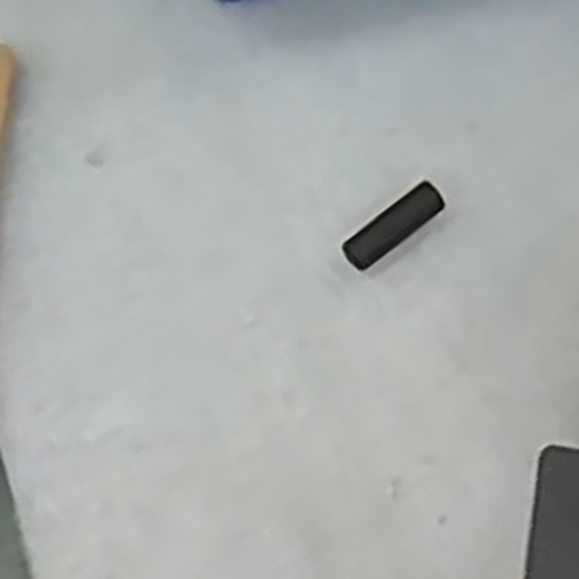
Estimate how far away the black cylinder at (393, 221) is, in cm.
32.4
